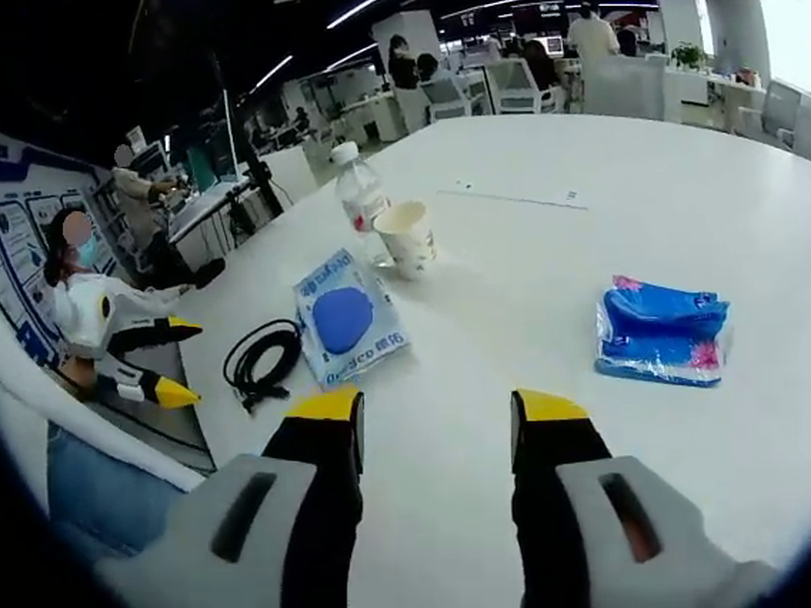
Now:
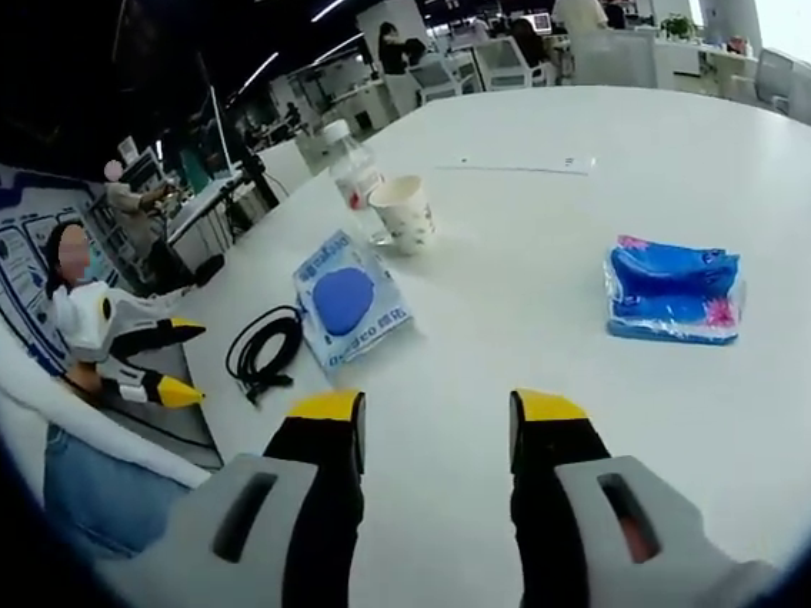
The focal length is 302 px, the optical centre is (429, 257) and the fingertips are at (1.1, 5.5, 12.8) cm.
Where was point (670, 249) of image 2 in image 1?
[663, 290]
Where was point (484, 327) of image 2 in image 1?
[479, 357]
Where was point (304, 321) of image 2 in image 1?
[303, 336]
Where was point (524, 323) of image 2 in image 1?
[517, 355]
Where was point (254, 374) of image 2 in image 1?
[251, 384]
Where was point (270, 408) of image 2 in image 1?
[266, 418]
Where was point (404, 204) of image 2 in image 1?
[408, 233]
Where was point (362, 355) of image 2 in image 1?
[358, 375]
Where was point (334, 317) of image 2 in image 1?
[333, 335]
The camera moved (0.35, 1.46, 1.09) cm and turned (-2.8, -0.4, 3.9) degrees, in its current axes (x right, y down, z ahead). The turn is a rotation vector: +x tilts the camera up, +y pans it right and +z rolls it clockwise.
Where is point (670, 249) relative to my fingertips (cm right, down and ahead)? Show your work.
Match in image 1: (663, 290)
Lens distortion: too large to triangulate
Depth by eye ≈ 23.0 cm
Right of the camera ≈ 24.0 cm
Down from the camera ≈ -0.8 cm
From the fingertips = (right, down, depth) − fingertips = (24.0, -0.8, 23.0) − (1.1, 5.5, 12.8) = (22.9, -6.3, 10.2) cm
Is that point where the fingertips would close? no
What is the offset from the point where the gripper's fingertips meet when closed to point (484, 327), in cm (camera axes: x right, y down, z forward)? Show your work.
Match in image 1: (479, 357)
Lens distortion: too large to triangulate
Depth by eye ≈ 26.1 cm
Right of the camera ≈ 4.9 cm
Down from the camera ≈ 6.3 cm
From the fingertips = (right, down, depth) − fingertips = (4.9, 6.3, 26.1) − (1.1, 5.5, 12.8) = (3.8, 0.8, 13.3) cm
Is that point where the fingertips would close? no
